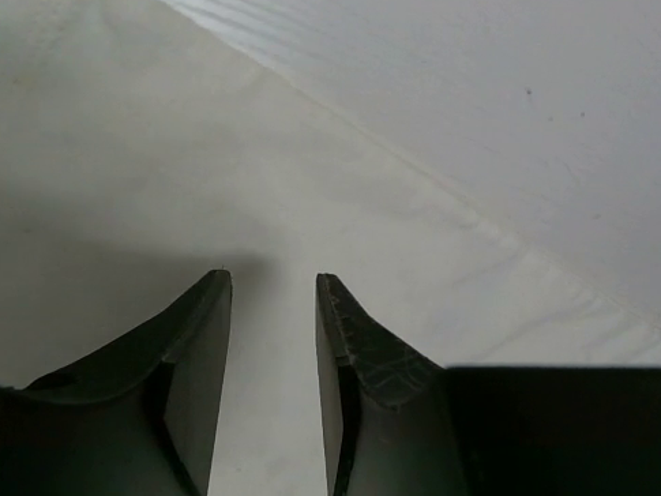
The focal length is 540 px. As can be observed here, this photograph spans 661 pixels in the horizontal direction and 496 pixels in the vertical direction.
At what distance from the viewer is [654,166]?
272mm

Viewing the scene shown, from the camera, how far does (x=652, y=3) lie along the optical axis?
0.751 feet

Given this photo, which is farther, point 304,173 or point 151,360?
point 304,173

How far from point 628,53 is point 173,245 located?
0.207 metres

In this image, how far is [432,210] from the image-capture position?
0.203m

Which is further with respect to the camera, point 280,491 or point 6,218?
point 280,491

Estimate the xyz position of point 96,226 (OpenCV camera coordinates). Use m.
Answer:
(-0.063, -0.006, 0.140)

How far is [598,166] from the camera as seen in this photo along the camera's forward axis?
0.812ft

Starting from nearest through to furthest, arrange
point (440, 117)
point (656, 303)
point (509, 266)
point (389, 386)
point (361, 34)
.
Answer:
point (389, 386) → point (361, 34) → point (440, 117) → point (509, 266) → point (656, 303)

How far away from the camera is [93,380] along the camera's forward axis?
7.3 cm

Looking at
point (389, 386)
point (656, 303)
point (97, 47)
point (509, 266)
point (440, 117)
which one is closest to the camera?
point (389, 386)

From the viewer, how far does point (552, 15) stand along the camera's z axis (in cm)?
20.2

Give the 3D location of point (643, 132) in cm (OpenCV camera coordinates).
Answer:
(14.6, -5.4, 25.7)

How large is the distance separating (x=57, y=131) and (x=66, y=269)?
0.037 metres

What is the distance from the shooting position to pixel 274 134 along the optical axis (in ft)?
0.519

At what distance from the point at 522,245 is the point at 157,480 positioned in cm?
20.1

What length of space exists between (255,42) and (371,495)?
0.405ft

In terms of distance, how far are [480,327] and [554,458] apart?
0.217 metres

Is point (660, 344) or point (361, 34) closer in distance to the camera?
point (361, 34)

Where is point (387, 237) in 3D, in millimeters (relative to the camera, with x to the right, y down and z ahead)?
(20, -4, 196)

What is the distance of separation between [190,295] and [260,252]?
0.166ft

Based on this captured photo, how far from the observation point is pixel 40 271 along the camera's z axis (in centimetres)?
13.6

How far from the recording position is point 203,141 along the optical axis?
14.7cm
